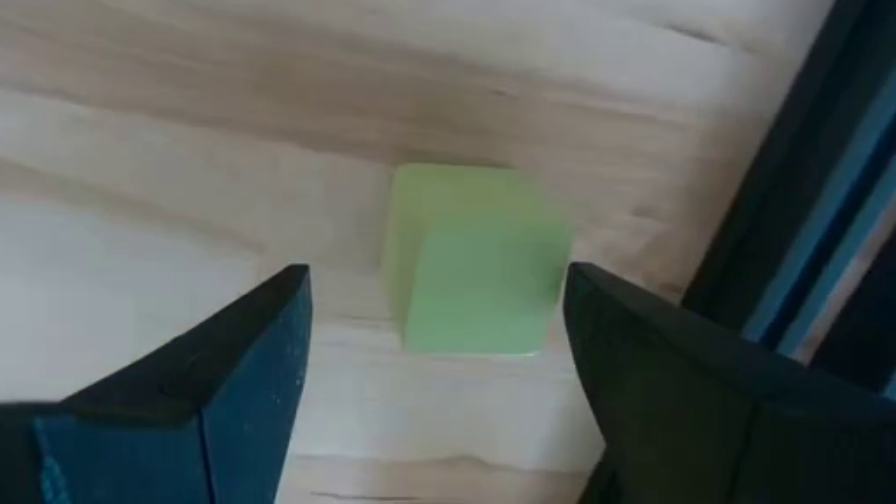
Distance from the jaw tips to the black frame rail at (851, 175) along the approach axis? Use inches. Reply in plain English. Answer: Along the tool axis, the black frame rail at (851, 175) sits beyond the tool tip by 0.8 inches.
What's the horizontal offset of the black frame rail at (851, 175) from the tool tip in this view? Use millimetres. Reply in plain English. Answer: For the fingers to line up with the black frame rail at (851, 175), the hand should shift 92 millimetres right.
